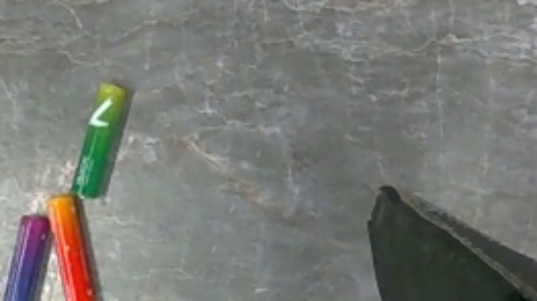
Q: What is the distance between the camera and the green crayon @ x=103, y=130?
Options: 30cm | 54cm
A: 30cm
